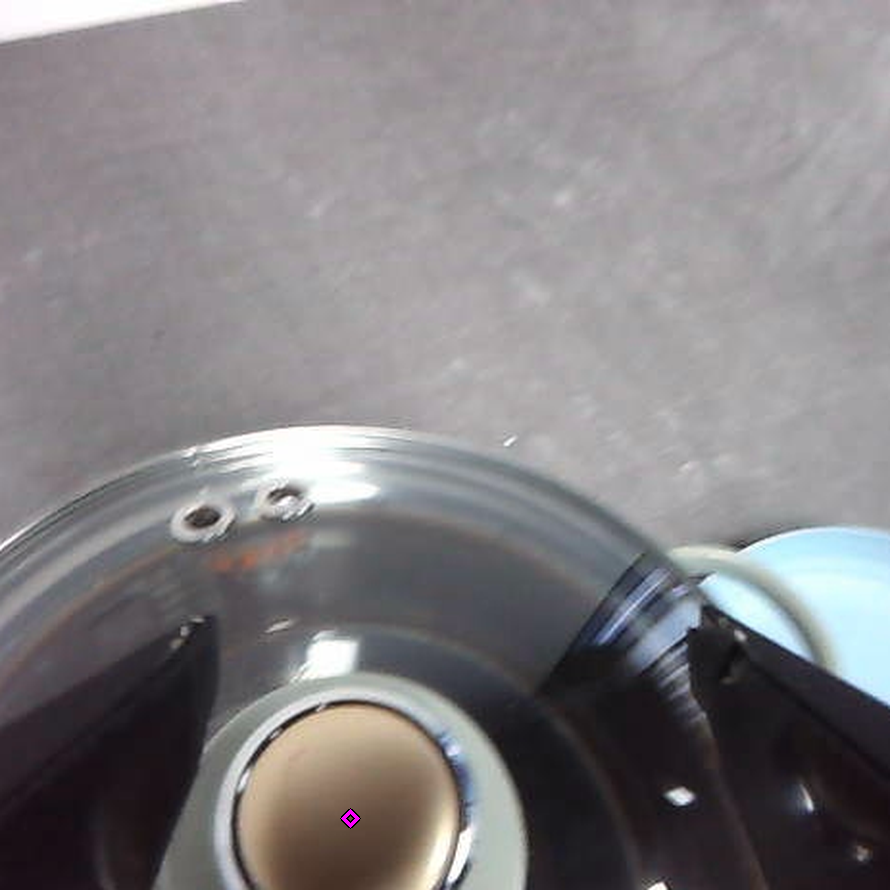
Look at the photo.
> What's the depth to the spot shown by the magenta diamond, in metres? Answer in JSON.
{"estimate_m": 0.155}
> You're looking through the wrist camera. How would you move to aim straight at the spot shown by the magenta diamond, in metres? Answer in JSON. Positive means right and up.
{"right_m": -0.020, "up_m": -0.043}
